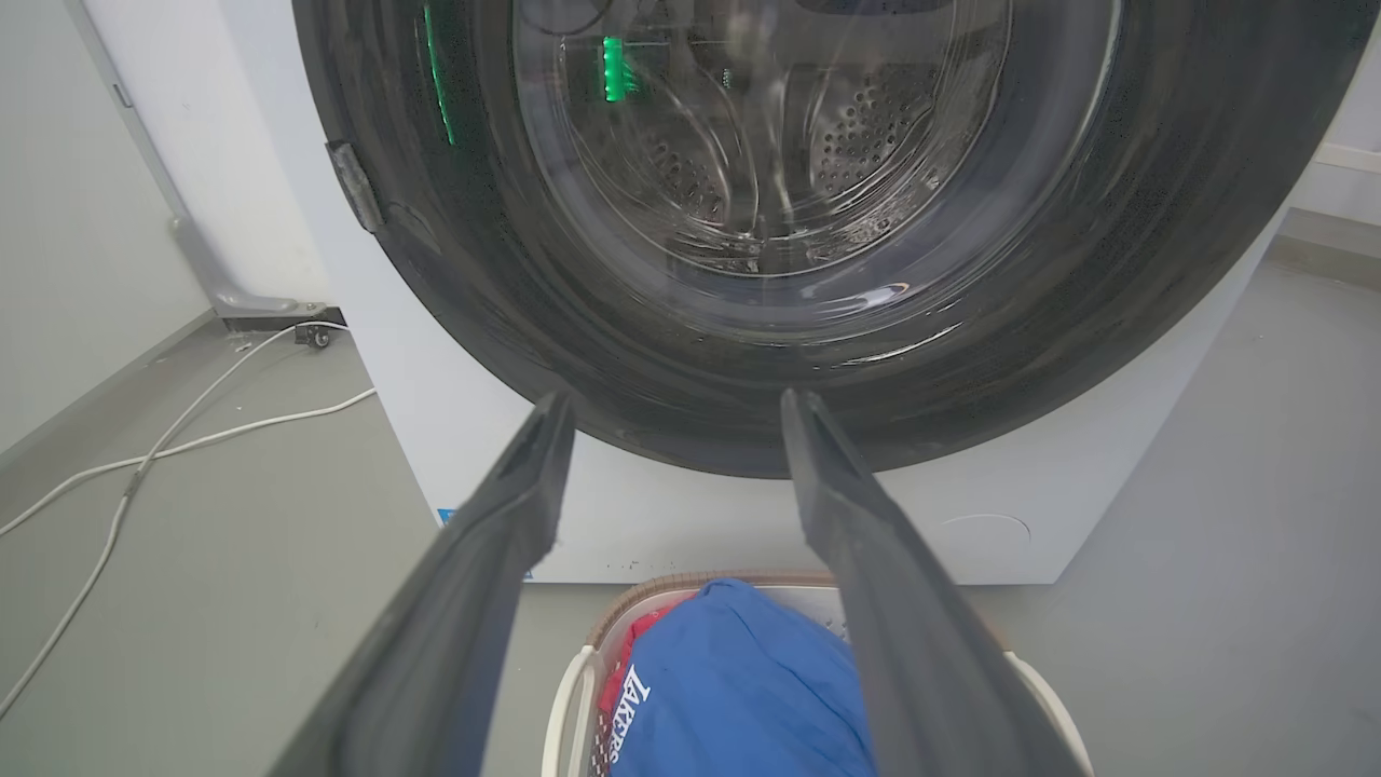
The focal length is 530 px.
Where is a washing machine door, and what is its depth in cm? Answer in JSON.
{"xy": [519, 269], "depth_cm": 31.2}
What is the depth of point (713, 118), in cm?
32.0
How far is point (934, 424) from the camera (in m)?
0.341
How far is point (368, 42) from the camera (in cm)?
23.9
